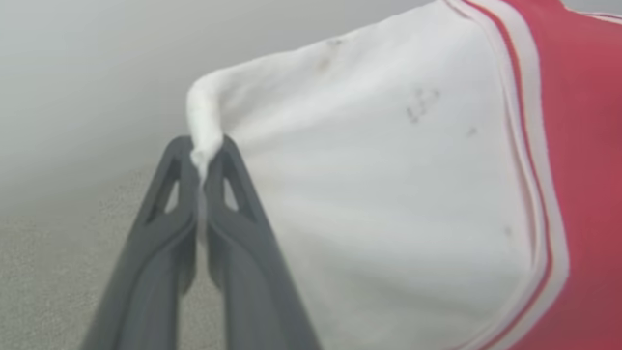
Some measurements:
farther from camera: the surface at (86, 165) or the surface at (337, 82)?
Answer: the surface at (86, 165)
Is the surface at (67, 78) less than 100 cm out from the lens?
Answer: yes
Could you estimate how far the surface at (165, 102) is from the camera? Use centimetres.
Answer: 57.8 cm
